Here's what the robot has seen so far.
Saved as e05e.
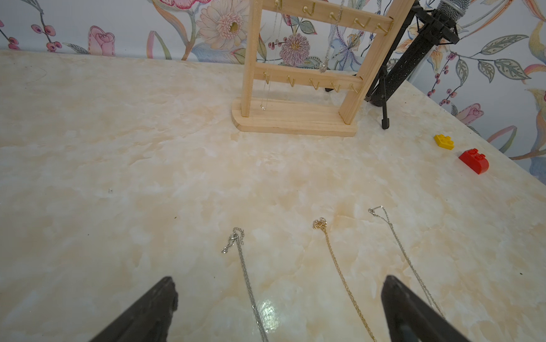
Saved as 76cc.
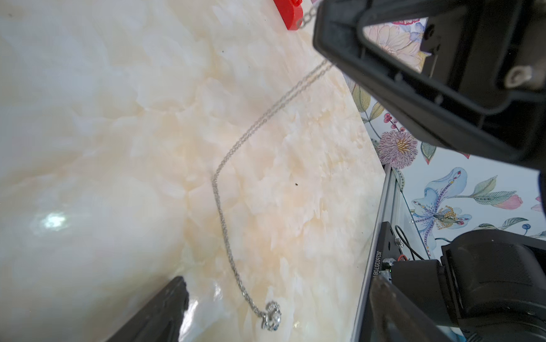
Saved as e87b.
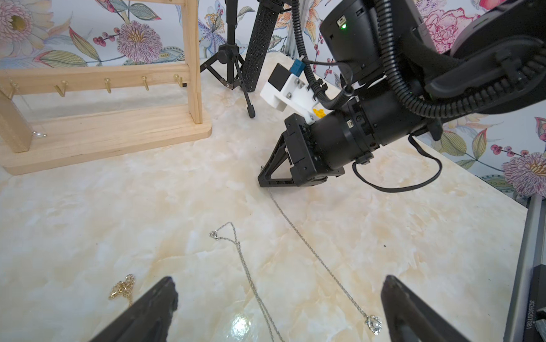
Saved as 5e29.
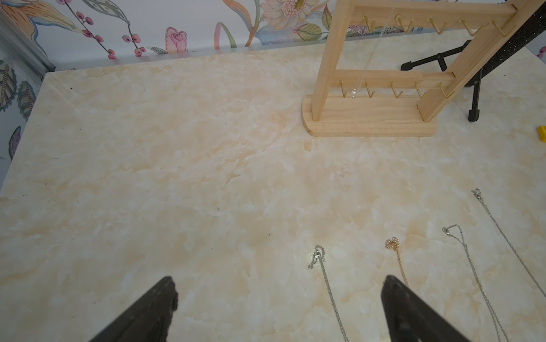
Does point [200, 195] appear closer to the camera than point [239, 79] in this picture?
Yes
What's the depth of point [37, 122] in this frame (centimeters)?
37.8 centimeters
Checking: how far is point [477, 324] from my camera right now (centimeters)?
25.4 centimeters
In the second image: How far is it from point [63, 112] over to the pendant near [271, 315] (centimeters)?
14.4 centimeters
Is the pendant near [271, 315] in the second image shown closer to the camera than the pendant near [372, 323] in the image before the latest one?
Yes
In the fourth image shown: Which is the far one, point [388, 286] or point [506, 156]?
Point [506, 156]
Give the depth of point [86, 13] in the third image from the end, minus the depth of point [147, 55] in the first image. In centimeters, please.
-39.0 centimeters
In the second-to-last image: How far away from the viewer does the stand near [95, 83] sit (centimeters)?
26.1 centimeters
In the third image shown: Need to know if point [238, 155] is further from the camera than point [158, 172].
Yes
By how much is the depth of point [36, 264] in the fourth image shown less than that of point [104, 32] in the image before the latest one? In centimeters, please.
16.0 centimeters
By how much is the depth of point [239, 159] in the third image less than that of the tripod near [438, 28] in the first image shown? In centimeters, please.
5.8 centimeters
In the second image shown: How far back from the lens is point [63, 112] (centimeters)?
8.8 centimeters
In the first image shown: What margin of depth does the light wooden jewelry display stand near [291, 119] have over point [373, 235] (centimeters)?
11.6 centimeters
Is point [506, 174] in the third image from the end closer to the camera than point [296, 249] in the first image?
No
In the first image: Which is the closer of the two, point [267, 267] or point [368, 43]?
Point [267, 267]
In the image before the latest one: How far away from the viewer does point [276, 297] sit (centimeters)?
21.2 centimeters
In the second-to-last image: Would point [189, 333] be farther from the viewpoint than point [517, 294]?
No
